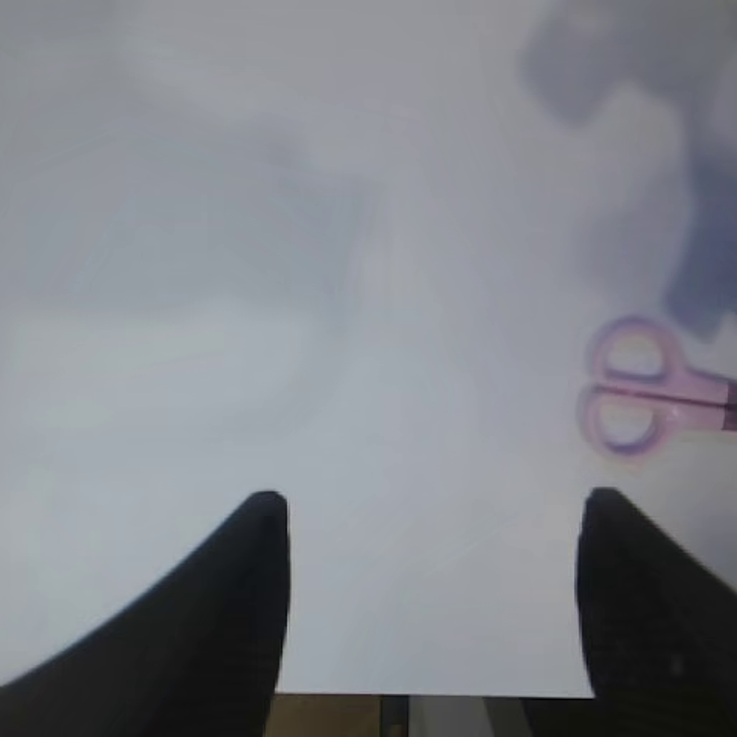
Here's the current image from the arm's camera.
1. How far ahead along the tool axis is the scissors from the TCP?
0.174 m
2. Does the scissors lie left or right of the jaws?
right
